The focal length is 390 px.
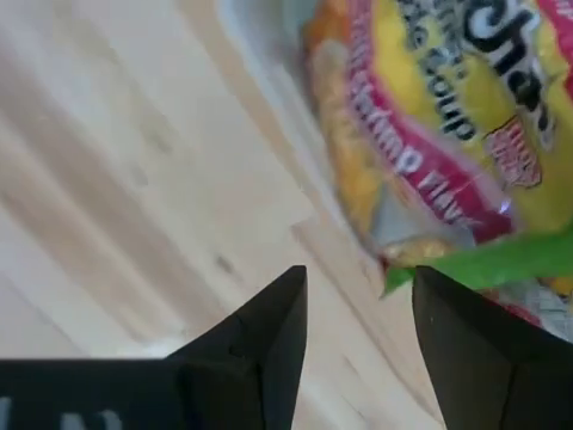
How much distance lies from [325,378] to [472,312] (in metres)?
0.25

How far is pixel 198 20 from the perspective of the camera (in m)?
0.21

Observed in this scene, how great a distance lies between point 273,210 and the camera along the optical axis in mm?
248

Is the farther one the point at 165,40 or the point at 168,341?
the point at 168,341

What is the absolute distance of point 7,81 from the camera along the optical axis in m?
0.24

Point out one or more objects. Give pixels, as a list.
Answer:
- pink packet [476,120]

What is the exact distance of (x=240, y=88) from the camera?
8.71 inches

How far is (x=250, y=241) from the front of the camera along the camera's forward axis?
0.852 ft

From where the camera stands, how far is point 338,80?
0.14 metres

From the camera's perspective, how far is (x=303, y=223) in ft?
0.82

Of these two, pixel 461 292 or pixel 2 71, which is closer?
pixel 461 292

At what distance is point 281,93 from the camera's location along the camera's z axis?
219 millimetres

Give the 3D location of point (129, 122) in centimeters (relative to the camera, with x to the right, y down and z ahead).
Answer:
(-9.2, -5.5, 23.8)

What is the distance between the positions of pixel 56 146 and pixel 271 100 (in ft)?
0.45

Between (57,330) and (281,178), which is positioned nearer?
(281,178)

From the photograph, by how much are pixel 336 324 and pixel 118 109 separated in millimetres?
199

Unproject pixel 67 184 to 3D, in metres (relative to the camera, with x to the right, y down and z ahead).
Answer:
(-0.139, -0.019, 0.260)

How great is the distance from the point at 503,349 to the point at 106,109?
0.24 m
